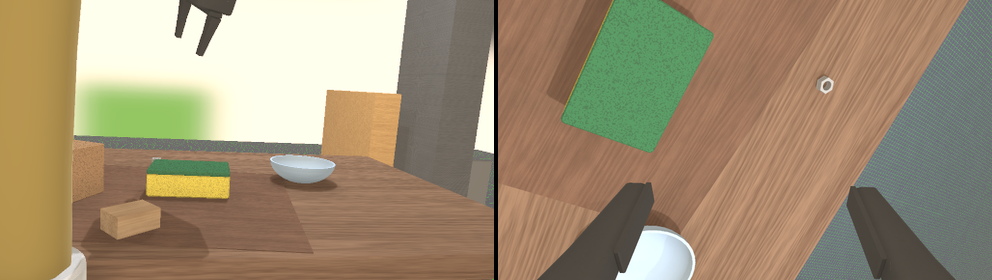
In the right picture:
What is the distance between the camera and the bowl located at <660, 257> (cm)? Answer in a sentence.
In camera coordinates, the bowl located at <660, 257> has a depth of 36.1cm.

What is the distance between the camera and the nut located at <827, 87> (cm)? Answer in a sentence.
In camera coordinates, the nut located at <827, 87> has a depth of 35.2cm.

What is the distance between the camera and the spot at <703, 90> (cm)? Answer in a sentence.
In camera coordinates, the spot at <703, 90> has a depth of 30.2cm.

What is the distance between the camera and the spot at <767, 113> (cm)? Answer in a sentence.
In camera coordinates, the spot at <767, 113> has a depth of 34.1cm.

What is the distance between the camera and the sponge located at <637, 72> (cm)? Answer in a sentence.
In camera coordinates, the sponge located at <637, 72> has a depth of 23.8cm.

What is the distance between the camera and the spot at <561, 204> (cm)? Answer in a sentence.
In camera coordinates, the spot at <561, 204> has a depth of 29.8cm.

